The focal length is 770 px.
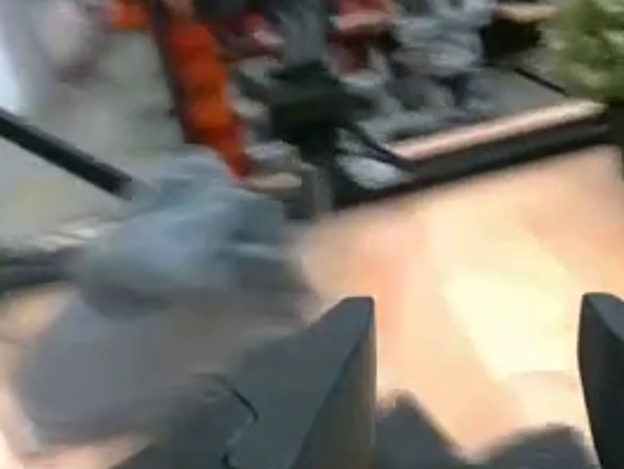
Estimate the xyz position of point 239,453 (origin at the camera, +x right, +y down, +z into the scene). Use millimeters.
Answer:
(-6, 18, 64)

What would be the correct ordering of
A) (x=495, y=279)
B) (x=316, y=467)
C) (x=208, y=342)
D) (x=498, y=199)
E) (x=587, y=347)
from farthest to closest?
(x=498, y=199)
(x=495, y=279)
(x=208, y=342)
(x=587, y=347)
(x=316, y=467)

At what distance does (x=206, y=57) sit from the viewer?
273.2cm

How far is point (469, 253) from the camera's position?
0.636 meters

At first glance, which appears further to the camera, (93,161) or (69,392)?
(93,161)

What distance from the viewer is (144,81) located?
116.03 inches

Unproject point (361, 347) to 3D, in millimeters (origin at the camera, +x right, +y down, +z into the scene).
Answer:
(6, 13, 87)

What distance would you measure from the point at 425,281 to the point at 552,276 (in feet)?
0.337

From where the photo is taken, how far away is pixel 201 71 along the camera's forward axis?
9.030ft

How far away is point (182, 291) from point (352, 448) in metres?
0.373

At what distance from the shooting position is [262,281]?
478 millimetres

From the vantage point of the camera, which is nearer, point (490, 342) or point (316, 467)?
point (316, 467)

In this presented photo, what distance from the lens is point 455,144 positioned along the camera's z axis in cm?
86.5

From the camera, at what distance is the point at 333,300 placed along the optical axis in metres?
0.621

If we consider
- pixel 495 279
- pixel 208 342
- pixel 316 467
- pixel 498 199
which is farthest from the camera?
pixel 498 199

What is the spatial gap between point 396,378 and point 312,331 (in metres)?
0.416

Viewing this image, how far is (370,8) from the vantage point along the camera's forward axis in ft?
7.740

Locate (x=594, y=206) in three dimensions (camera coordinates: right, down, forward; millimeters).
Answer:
(255, -25, 658)

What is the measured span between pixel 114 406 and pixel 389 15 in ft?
6.656

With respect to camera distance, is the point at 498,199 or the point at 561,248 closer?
the point at 561,248

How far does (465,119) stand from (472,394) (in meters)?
2.064

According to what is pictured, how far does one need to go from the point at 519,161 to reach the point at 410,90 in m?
1.695

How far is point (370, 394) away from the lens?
0.308ft
